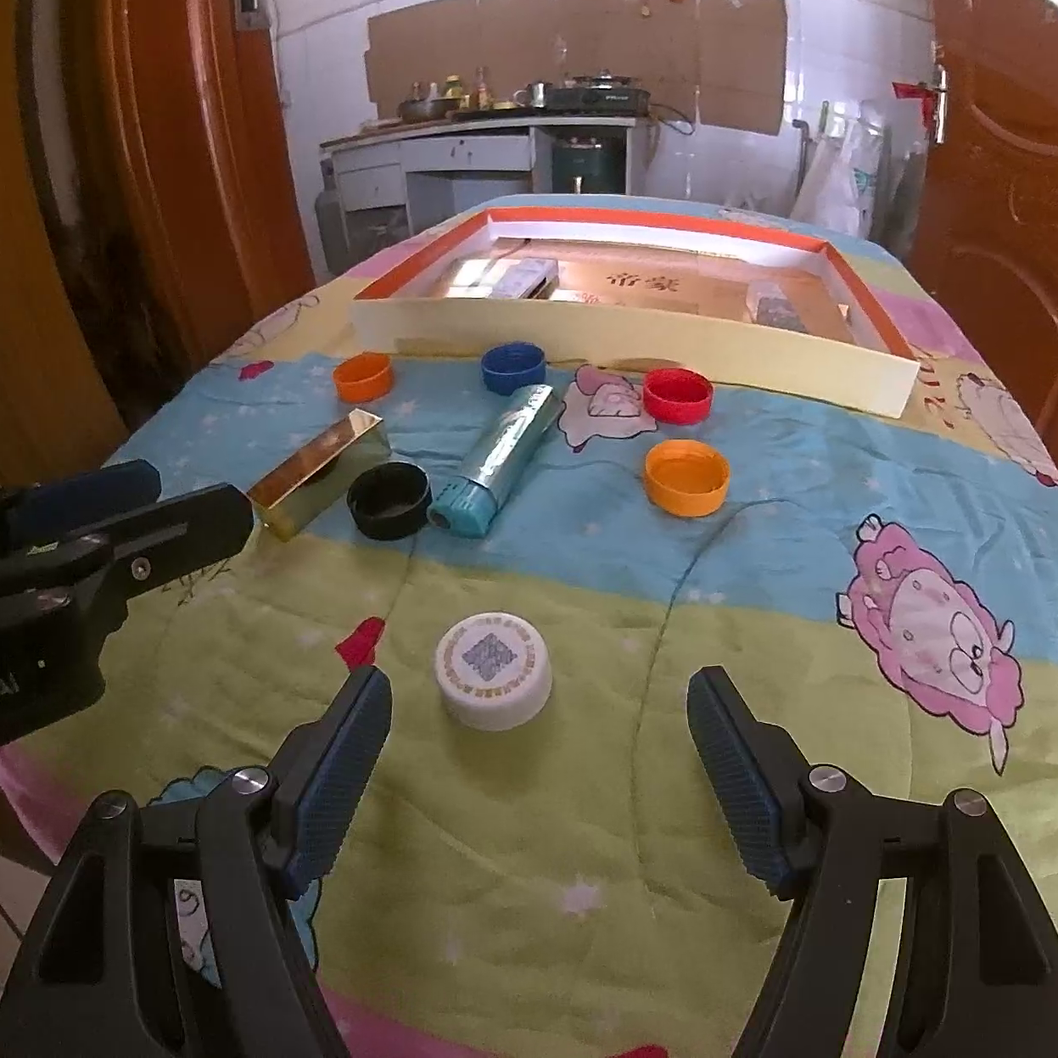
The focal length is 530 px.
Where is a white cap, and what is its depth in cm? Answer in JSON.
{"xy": [494, 673], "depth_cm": 12.6}
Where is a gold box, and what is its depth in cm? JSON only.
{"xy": [320, 473], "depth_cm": 18.1}
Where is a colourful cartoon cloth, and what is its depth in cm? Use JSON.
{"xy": [899, 592], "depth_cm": 14.7}
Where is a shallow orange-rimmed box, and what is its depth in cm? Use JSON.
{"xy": [866, 374], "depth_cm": 20.7}
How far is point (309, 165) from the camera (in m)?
2.020
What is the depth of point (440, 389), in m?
0.240
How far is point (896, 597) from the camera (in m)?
0.146
